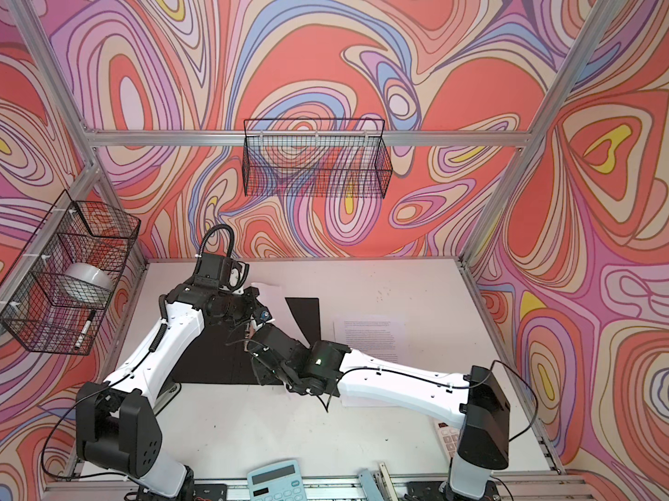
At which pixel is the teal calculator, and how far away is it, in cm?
(278, 498), 73.4 cm
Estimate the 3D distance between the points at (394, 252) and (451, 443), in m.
0.686
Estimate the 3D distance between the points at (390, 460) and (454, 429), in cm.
17.7
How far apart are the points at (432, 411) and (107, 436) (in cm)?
44.7
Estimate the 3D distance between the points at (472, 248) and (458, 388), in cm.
92.7
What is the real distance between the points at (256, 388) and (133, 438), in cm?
51.2
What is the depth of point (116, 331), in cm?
109.6
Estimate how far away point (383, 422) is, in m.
0.867
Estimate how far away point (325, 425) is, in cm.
86.2
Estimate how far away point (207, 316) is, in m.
0.608
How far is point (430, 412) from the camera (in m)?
0.481
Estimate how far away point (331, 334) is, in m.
1.035
